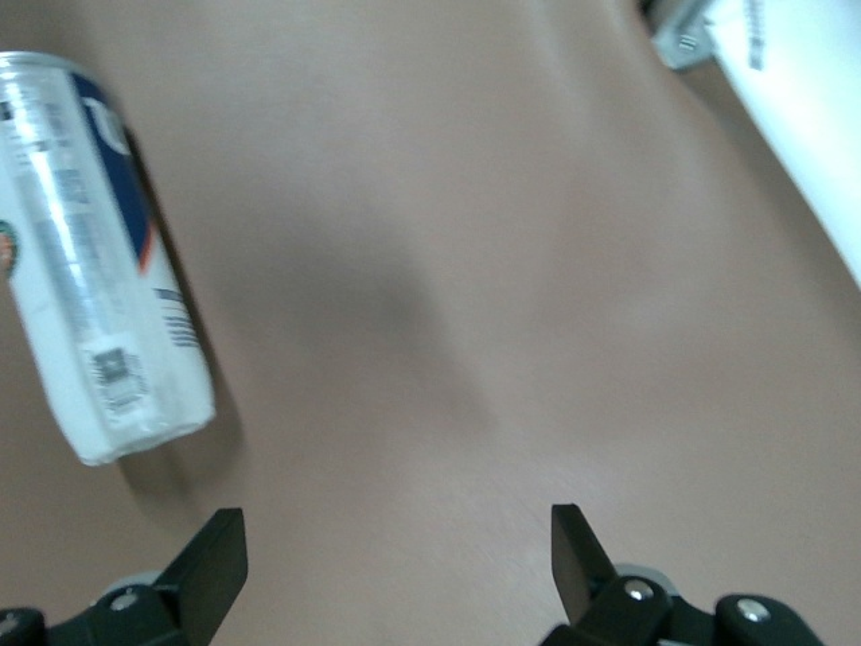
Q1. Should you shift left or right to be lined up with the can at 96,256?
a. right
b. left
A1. b.

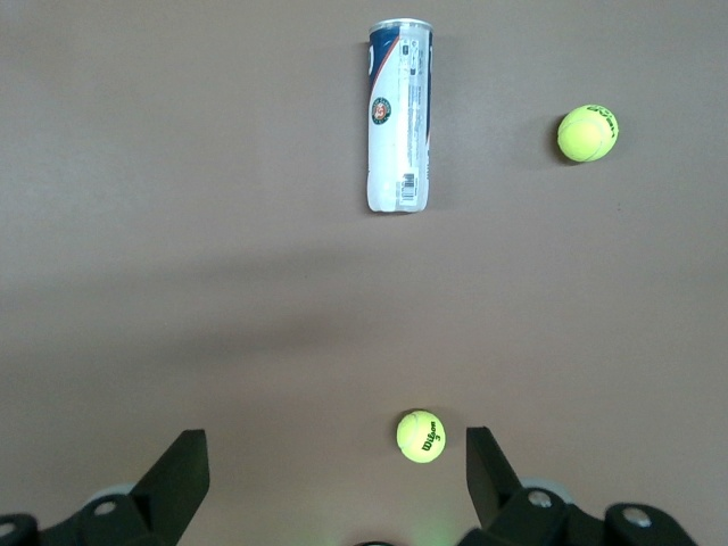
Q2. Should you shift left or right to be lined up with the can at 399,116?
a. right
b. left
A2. a.

